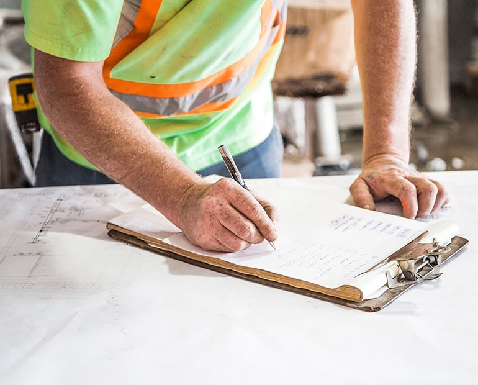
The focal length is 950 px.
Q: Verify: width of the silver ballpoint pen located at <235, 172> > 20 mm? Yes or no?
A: no
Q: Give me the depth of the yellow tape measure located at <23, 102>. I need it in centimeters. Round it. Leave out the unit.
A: 132
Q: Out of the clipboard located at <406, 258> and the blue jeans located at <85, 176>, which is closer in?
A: clipboard
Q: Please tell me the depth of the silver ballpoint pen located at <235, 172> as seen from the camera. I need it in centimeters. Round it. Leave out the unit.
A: 107
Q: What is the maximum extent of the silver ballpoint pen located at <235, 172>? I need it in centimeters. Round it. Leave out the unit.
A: 13
